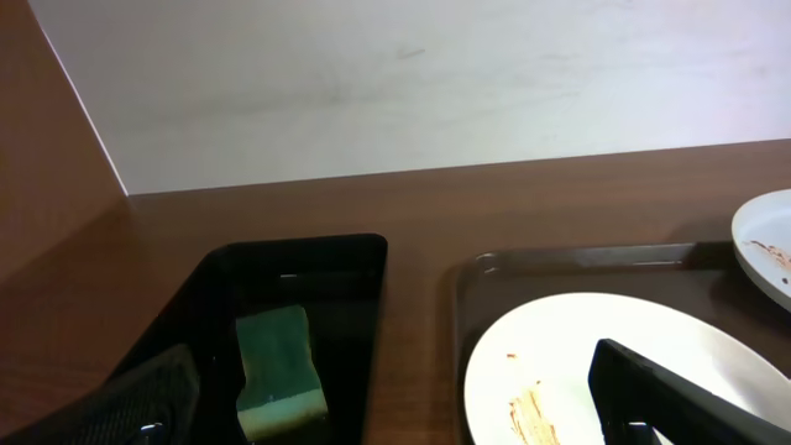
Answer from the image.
Prompt: What is the distance that the fingertips are from the green sponge? Tell me briefly.
Response: approx 18.8 cm

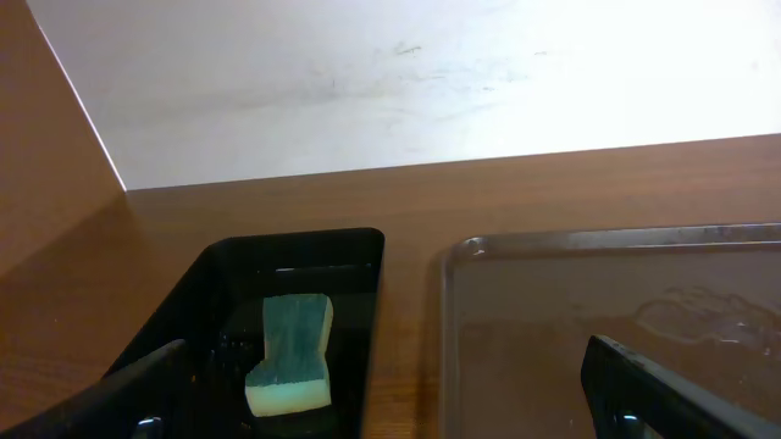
Prompt: What is the distance that the fingertips are from the green scouring sponge? Tell me briefly.
Response: approx 18.6 cm

